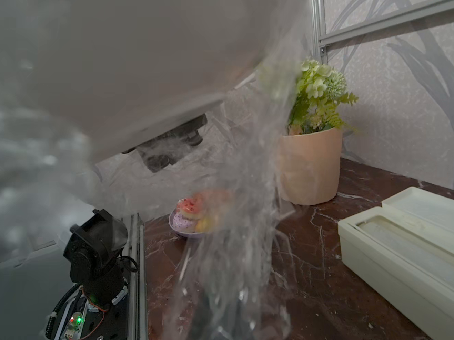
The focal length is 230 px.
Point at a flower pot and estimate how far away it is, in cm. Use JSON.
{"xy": [309, 153], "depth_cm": 53.4}
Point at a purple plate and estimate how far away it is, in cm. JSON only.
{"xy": [180, 233], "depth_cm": 55.0}
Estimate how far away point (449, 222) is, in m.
0.340
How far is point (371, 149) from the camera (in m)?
0.739
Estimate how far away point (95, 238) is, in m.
0.377
